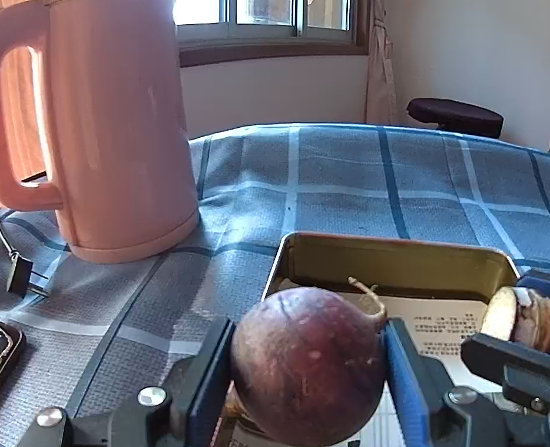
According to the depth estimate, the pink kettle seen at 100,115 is 0.24 metres from the camera.
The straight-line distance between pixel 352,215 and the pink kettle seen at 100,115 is 0.24 metres.
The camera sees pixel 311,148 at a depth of 0.39 metres.
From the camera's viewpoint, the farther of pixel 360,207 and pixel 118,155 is pixel 360,207.
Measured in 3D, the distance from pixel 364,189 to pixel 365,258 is 0.15 metres.
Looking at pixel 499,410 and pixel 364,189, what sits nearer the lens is pixel 499,410.
